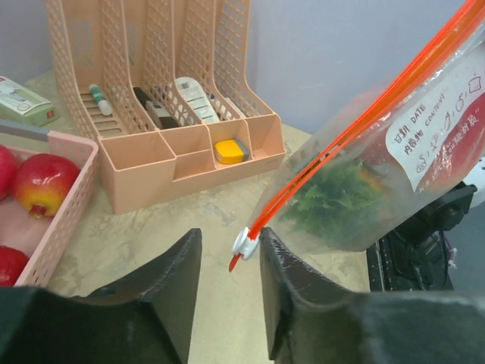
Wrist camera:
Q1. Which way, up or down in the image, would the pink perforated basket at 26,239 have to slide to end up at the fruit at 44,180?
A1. up

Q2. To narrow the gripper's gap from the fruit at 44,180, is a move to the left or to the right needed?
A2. left

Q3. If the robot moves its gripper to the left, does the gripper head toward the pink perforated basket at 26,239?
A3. yes

